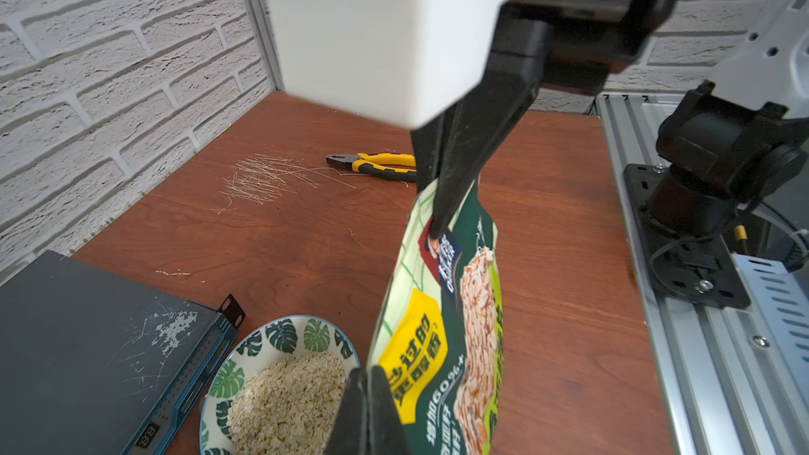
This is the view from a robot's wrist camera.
Determine whether the bowl seen at (290, 336) is within 9.9 cm of the end-effector fingertips.
Answer:
no
Nearest to the fingers out of the oat pouch seen at (437, 349) and the yellow-handled pliers seen at (380, 165)?
Answer:
the oat pouch
